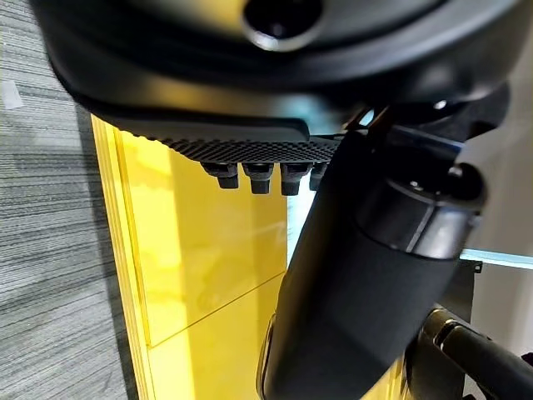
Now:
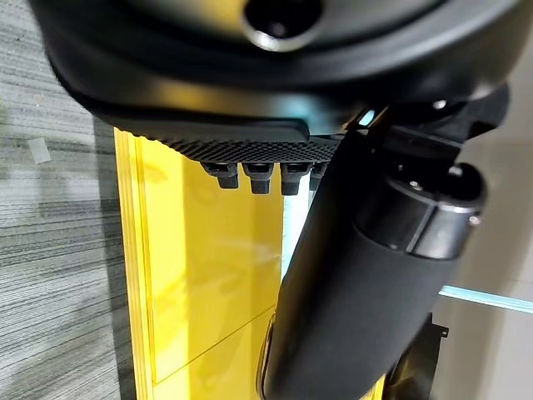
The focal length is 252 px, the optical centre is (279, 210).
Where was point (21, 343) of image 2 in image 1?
[5, 307]
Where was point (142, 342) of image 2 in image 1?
[131, 300]
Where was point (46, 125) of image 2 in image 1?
[16, 67]
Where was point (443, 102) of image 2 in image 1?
on the gripper
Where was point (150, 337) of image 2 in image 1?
[139, 296]
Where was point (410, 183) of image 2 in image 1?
on the gripper
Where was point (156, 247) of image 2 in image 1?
[140, 195]
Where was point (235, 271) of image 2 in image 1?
[235, 232]
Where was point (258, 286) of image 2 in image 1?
[262, 251]
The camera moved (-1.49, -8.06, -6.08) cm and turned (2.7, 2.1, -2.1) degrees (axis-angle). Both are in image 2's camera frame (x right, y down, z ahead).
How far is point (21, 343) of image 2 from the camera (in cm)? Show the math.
In image 1: (5, 307)
Lens distortion: too large to triangulate
Depth by eye ≈ 47.5 cm
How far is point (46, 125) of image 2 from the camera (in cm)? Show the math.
In image 1: (16, 67)
Lens distortion: too large to triangulate
Depth by eye ≈ 47.2 cm
